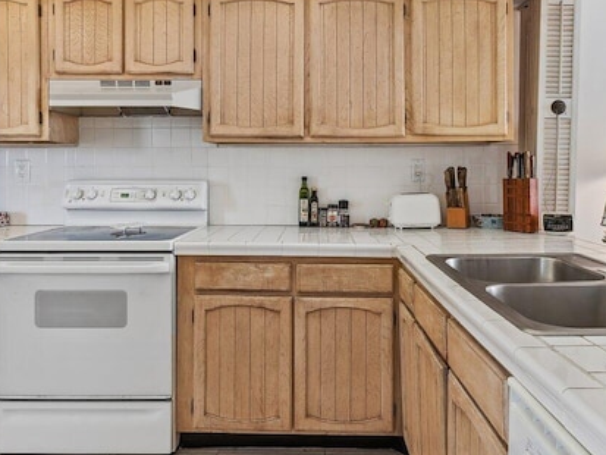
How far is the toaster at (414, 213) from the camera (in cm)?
278.5
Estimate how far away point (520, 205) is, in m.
2.67
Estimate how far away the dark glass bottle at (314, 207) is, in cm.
290.0
